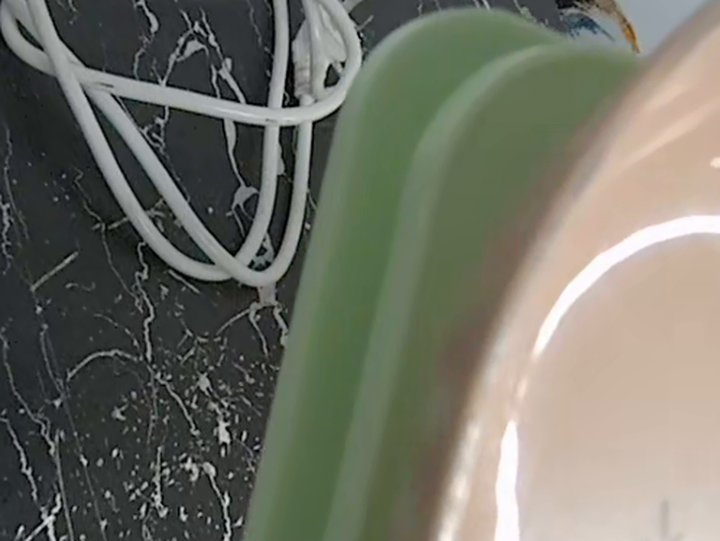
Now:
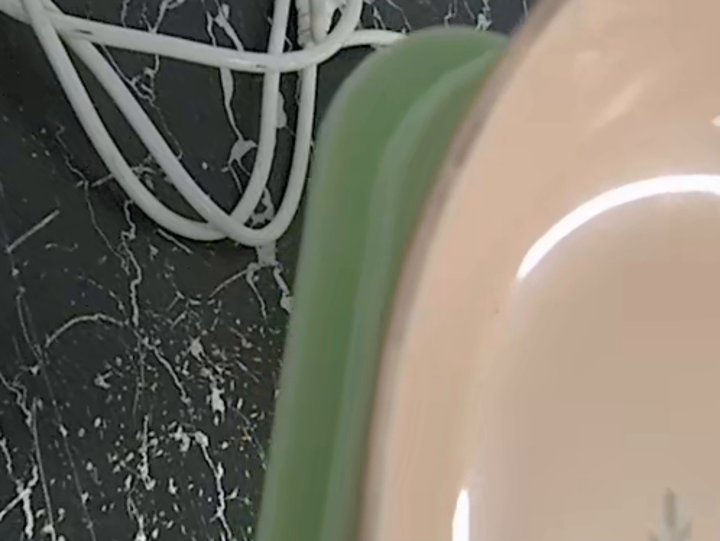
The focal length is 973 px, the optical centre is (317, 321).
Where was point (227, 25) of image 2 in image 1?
[230, 78]
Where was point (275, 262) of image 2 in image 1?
[275, 302]
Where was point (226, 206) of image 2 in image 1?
[231, 248]
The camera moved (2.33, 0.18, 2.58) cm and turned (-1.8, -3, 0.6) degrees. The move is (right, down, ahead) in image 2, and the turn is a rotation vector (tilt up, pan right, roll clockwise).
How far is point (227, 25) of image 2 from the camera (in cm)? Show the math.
Match in image 1: (230, 78)
Lens distortion: small, but non-square pixels can throw off triangulation
Estimated depth ≈ 46.9 cm
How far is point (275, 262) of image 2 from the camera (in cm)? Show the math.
Match in image 1: (275, 302)
Lens distortion: small
Without the rotation = (275, 302) rotated by (1.8, 3, -0.6) degrees = (326, 272)
Parallax in x = 326 - 275 = 51 px
Pixels from centre = 326 - 317 = 9 px
Depth = (focal length * move right - pixels from centre * move ahead) / parallax = (973 * 2.33 - 9 * 2.58) / 51 = (2267.09 - 23.22) / 51 = 2243.87 / 51 = 44.0 cm
